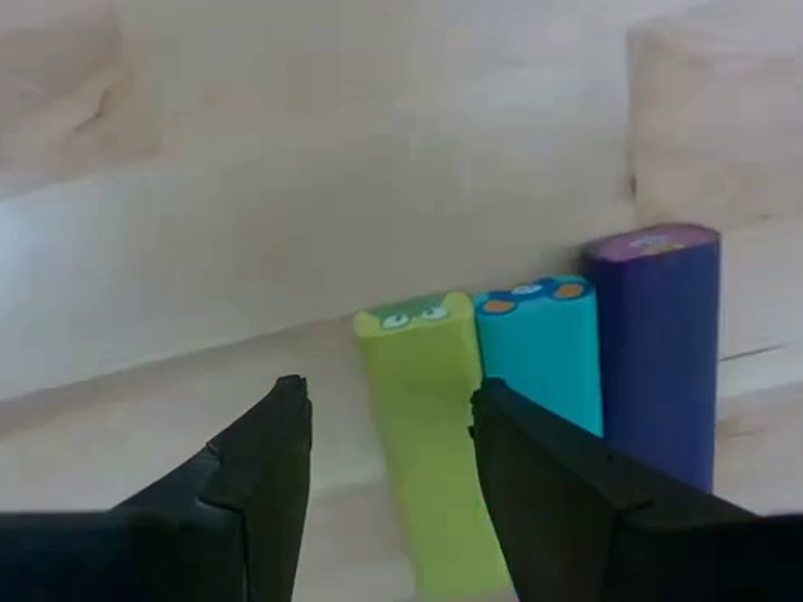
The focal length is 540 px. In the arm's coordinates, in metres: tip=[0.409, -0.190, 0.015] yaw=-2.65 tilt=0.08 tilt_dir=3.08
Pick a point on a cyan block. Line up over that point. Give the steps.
Cyan block: pixel (541, 350)
Where the gripper would land: (391, 391)
Offset right in the picture ~ 0.031 m
Offset up in the picture ~ 0.009 m
Picture right, in the arm's axes = (cos(yaw), sin(yaw)) = (cos(-2.65), sin(-2.65)) = (-0.882, -0.472)
Picture up, in the arm's axes = (-sin(yaw), cos(yaw)) = (0.472, -0.882)
Move = offset right * picture right + offset up * picture up = 0.031 * (-0.882, -0.472) + 0.009 * (0.472, -0.882) = (-0.023, -0.023) m
New position = tip + move = (0.409, -0.190) + (-0.023, -0.023) = (0.386, -0.213) m
Distance to move = sqrt((-0.023)**2 + (-0.023)**2) = 0.033 m
Lined up before the move (within 0.02 m)? 0.033 >= 0.02, so no
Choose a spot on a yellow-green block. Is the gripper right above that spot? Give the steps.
Yellow-green block: pixel (427, 437)
Where the gripper would land: (391, 391)
Offset right in the picture ~ 0.008 m
Offset up in the picture ~ -0.011 m
Picture right, in the arm's axes = (cos(yaw), sin(yaw)) = (cos(-2.65), sin(-2.65)) = (-0.882, -0.472)
Picture up, in the arm's axes = (-sin(yaw), cos(yaw)) = (0.472, -0.882)
Move = offset right * picture right + offset up * picture up = 0.008 * (-0.882, -0.472) + (-0.011) * (0.472, -0.882) = (-0.012, 0.006) m
New position = tip + move = (0.409, -0.190) + (-0.012, 0.006) = (0.397, -0.184) m
Distance to move = sqrt((-0.012)**2 + 0.006**2) = 0.013 m
Lined up (within 0.02 m)? 0.013 < 0.02, so yes
